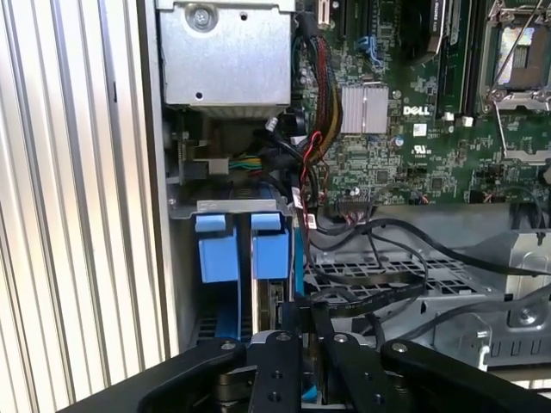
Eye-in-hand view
From where this photo was taken, how far away is the spot at [444, 126]? A rough figure will do.
around 33 centimeters
How far is the spot at [322, 108] from where the picture was taken? A rough figure will do.
around 25 centimeters
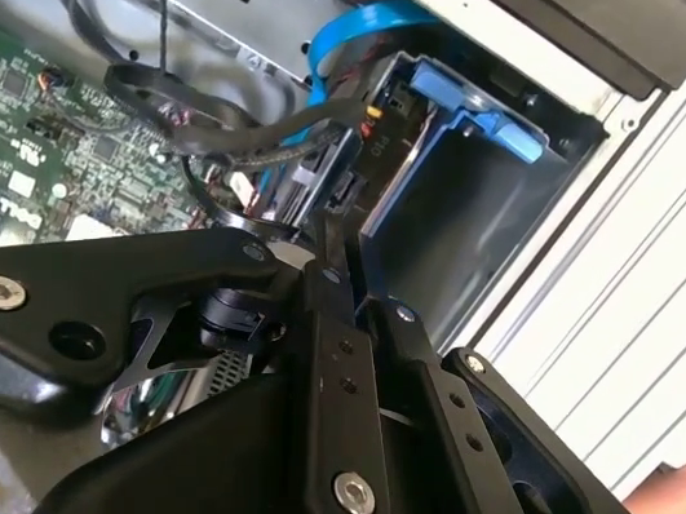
From where this photo was taken, how far away is the spot at [185, 238]? A rough figure will do.
around 10 centimeters
How far is the spot at [249, 448] from where the picture was taken? A rough figure will do.
around 7 centimeters
